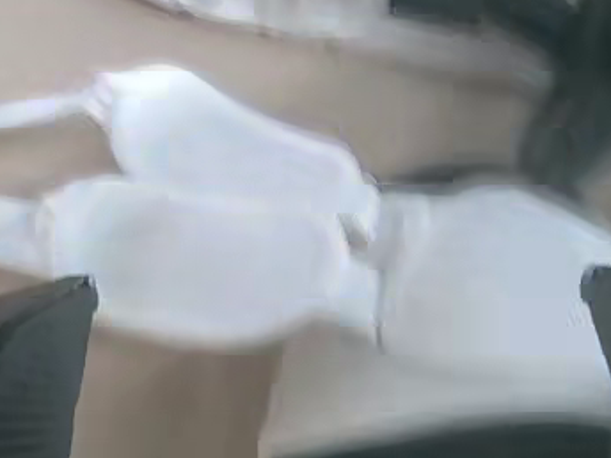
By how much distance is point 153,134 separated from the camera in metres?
0.209

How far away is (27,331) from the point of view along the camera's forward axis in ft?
0.248

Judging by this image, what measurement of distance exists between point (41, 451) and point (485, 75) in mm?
329

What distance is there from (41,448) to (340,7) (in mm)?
296

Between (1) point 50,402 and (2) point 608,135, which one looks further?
(2) point 608,135

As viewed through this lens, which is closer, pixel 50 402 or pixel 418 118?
pixel 50 402

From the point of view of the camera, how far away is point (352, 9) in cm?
34.1

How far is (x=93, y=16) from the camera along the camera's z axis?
32.9 centimetres

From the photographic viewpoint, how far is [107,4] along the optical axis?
0.339 metres

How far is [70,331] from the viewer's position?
0.294 feet

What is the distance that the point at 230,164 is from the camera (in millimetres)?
207

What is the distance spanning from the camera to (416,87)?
1.146 ft

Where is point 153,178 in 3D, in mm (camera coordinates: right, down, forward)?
(-43, -15, 198)

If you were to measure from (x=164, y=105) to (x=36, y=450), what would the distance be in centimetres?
15.3

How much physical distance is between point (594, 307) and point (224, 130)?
13.8 centimetres

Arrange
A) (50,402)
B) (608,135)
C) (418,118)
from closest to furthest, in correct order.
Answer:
(50,402) < (608,135) < (418,118)

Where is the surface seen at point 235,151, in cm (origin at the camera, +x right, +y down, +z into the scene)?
(-2.1, -2.3, 21.0)

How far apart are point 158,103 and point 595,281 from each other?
0.492ft

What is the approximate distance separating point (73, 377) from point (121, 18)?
0.903 ft

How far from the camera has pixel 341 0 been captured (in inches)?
13.26

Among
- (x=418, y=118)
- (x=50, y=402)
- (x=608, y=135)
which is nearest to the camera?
(x=50, y=402)

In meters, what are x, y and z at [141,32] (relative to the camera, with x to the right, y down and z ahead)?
(-0.076, -0.091, 0.328)
